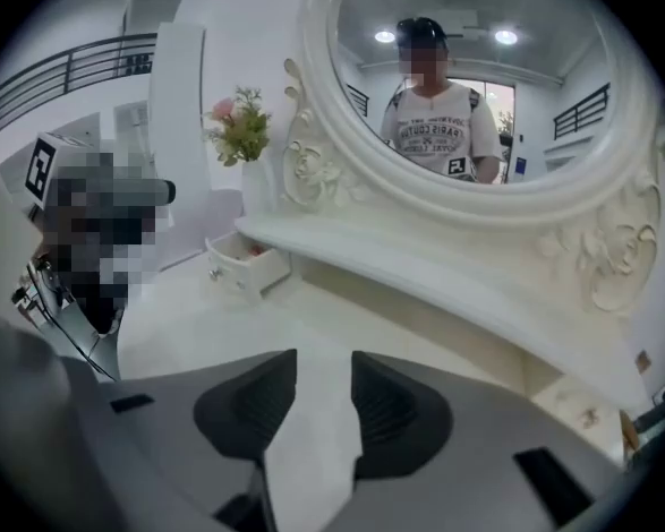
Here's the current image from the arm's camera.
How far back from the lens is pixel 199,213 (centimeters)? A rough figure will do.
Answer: 74 centimeters or so.
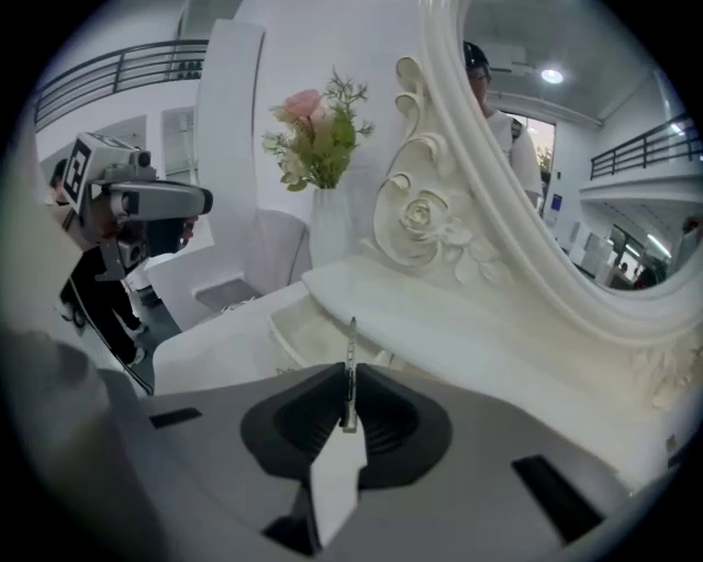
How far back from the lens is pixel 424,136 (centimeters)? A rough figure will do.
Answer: 16 centimeters or so.
